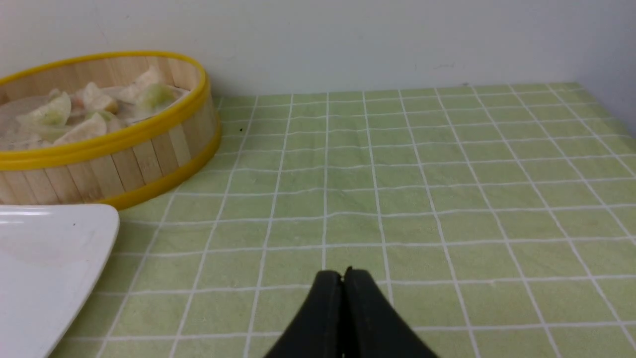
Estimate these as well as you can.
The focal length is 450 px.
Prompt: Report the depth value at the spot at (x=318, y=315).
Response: 9.0 cm.

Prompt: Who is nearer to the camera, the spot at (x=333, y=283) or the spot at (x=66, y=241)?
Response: The spot at (x=333, y=283).

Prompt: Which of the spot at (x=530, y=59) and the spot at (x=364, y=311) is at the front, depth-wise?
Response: The spot at (x=364, y=311).

